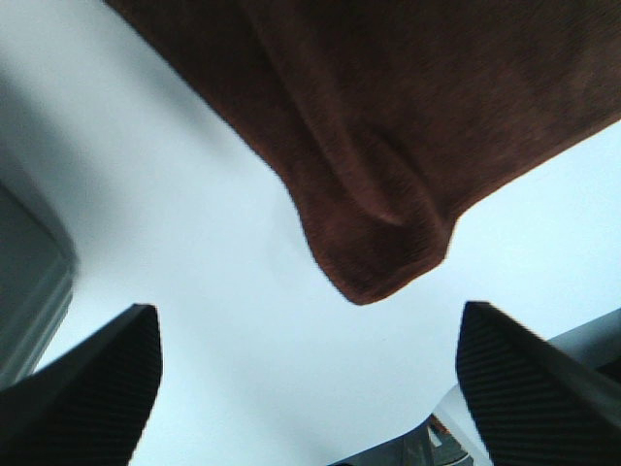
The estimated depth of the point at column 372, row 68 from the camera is 18.7 centimeters.
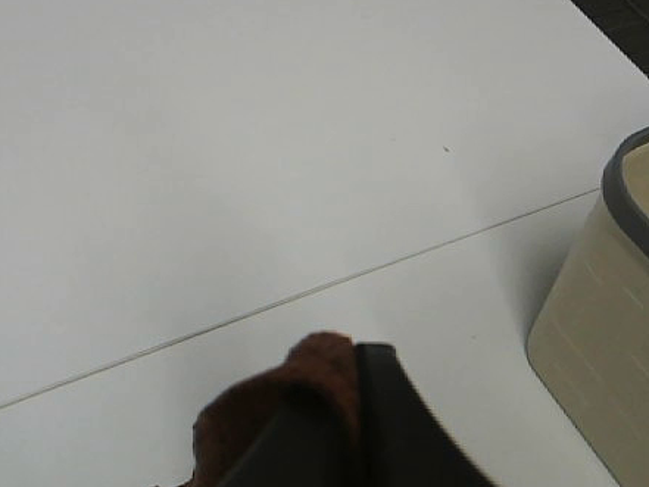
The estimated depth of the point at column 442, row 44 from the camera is 80.5 centimeters.
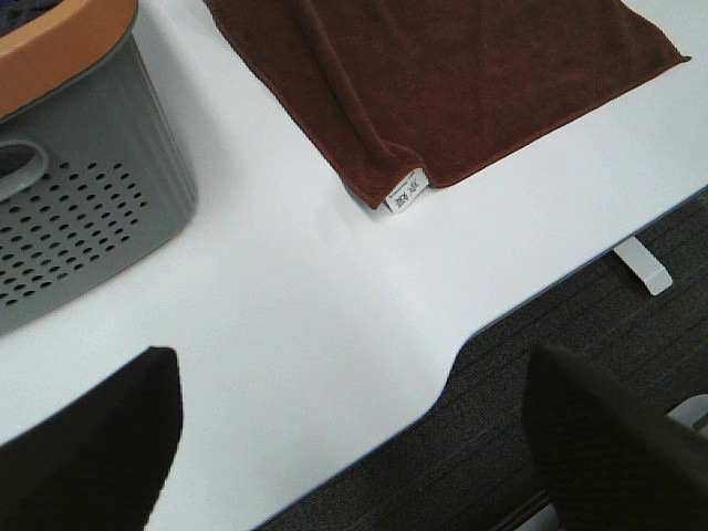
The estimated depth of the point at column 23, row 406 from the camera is 33.5 centimeters.
